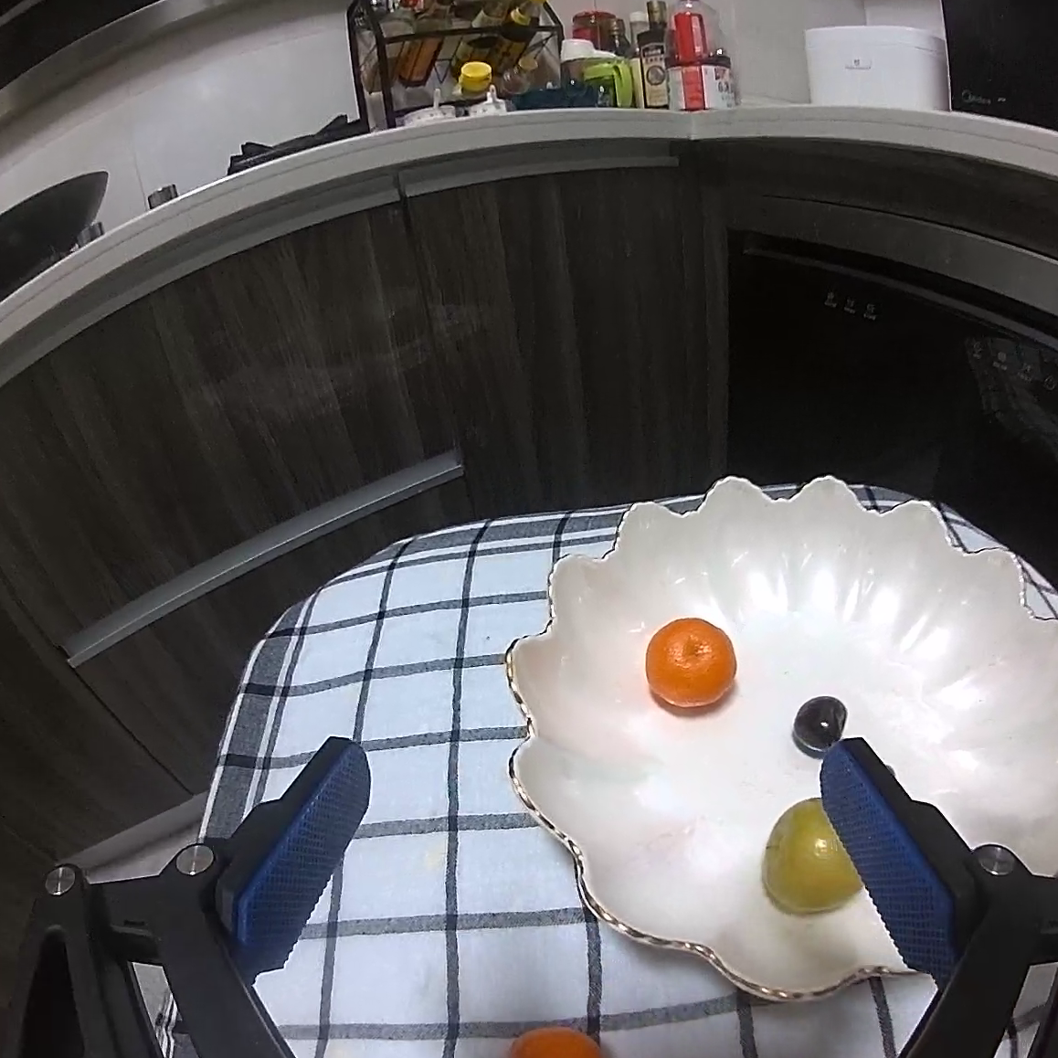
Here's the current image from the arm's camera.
> Scanning this photo from top to bottom, which of the yellow-green fruit at pixel (x=811, y=875) or the mandarin at pixel (x=690, y=657) do you reach last?
the yellow-green fruit
> If the two vertical halves of the frame changed places, would the mandarin at pixel (x=690, y=657) be found to the right of the centre line?
no
